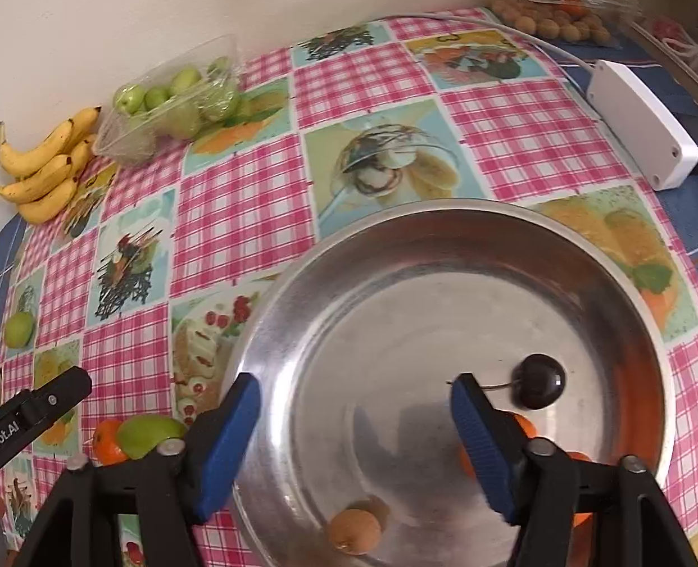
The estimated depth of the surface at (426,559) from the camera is 13 centimetres.
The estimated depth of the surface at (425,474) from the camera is 15 centimetres.
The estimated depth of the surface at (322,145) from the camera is 26 centimetres.
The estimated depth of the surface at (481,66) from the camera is 26 centimetres.
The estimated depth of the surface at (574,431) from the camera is 14 centimetres.
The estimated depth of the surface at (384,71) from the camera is 28 centimetres.
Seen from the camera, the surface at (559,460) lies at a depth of 6 centimetres.
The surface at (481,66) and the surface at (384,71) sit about 9 centimetres from each other.
